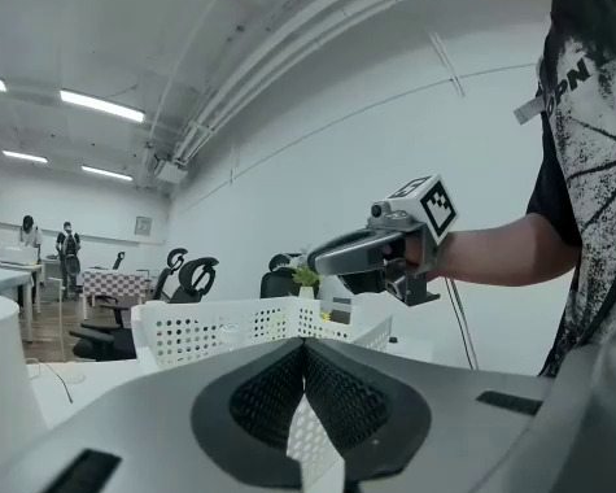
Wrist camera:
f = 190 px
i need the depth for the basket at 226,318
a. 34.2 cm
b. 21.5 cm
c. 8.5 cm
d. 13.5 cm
a
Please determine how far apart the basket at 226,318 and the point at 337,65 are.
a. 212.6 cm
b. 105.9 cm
a
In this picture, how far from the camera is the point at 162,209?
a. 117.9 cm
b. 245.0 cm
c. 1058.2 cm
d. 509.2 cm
d
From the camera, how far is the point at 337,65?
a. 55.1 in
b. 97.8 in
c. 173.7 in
a
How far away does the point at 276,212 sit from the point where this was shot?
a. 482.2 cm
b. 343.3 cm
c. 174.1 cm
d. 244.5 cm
c
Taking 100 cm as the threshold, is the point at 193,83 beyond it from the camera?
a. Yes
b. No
a
